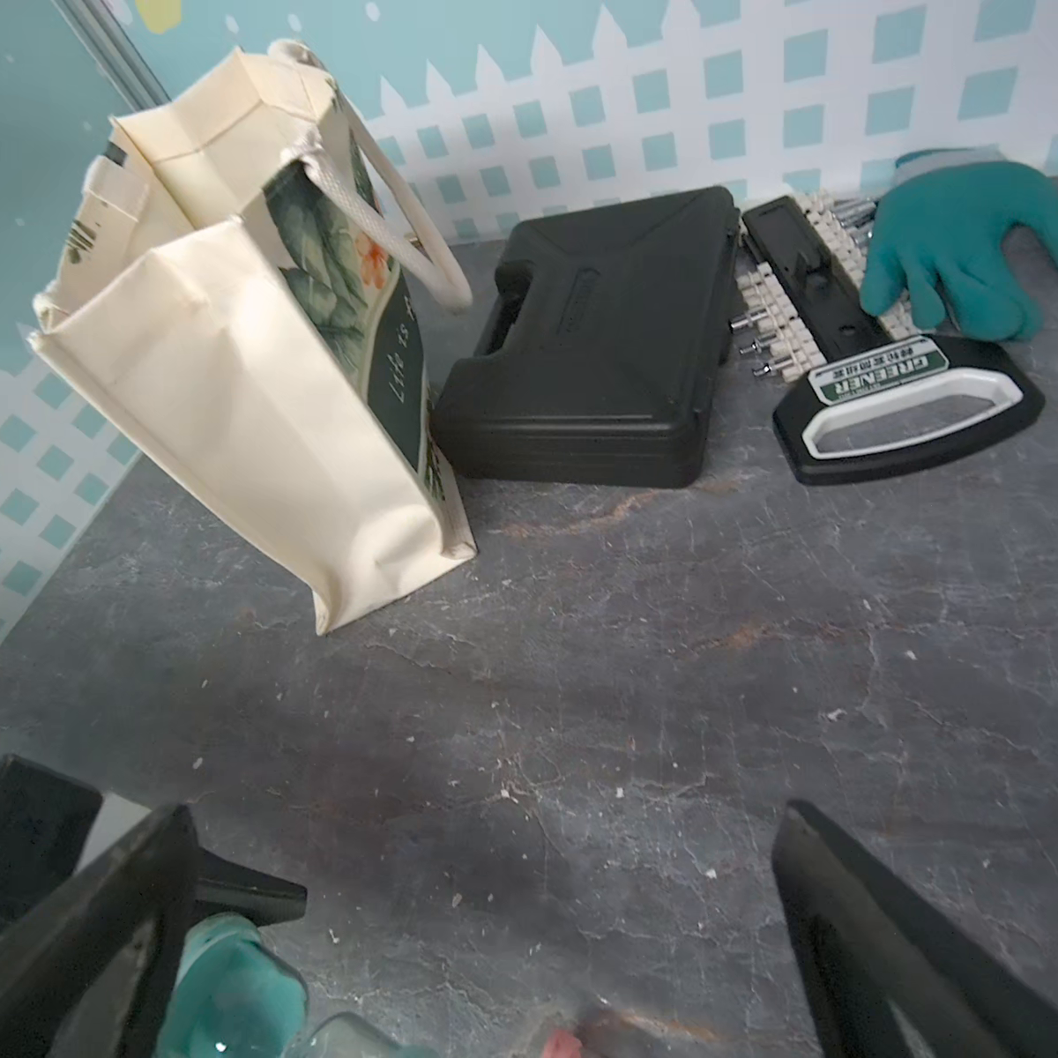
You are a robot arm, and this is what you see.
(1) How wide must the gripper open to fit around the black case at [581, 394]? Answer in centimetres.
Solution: 19.8
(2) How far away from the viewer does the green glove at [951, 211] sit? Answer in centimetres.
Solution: 40.2
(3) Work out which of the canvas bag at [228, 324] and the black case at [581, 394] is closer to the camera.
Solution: canvas bag
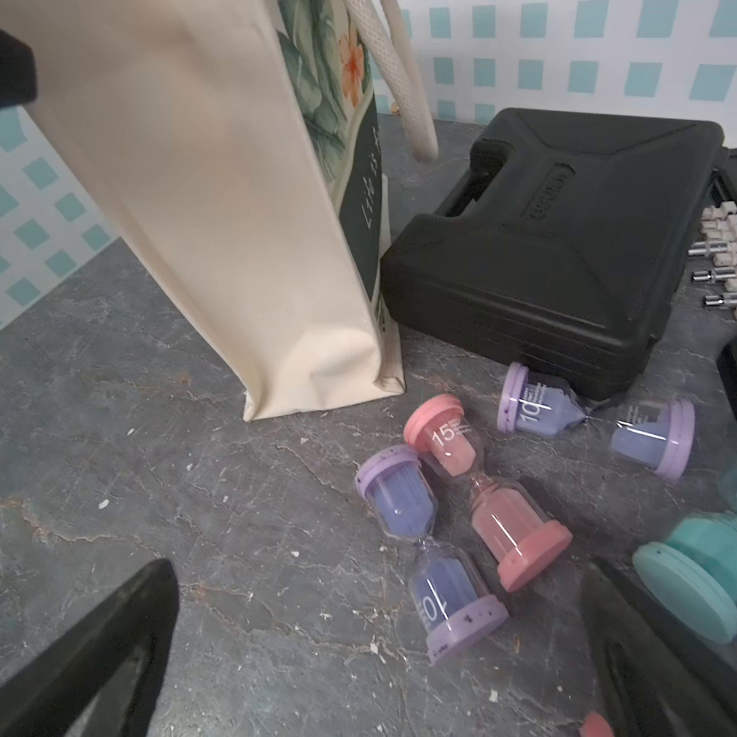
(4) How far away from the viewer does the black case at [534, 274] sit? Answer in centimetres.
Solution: 27.3
